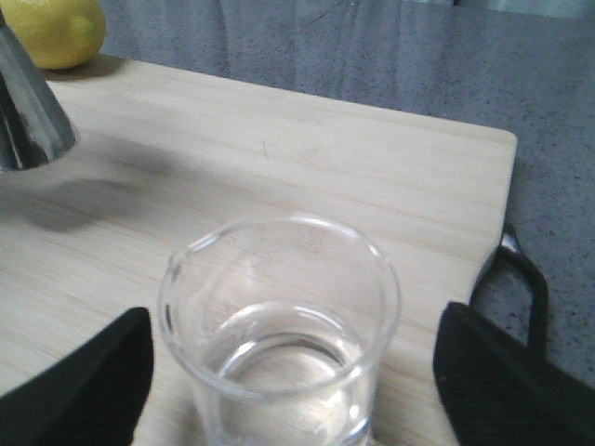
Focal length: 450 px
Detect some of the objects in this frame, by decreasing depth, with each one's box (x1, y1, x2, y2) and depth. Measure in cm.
- yellow lemon: [0, 0, 106, 69]; 29.7 cm
- wooden cutting board: [0, 56, 516, 446]; 24.3 cm
- shiny metal object: [0, 11, 76, 172]; 17.6 cm
- clear glass cup: [159, 215, 401, 446]; 15.5 cm

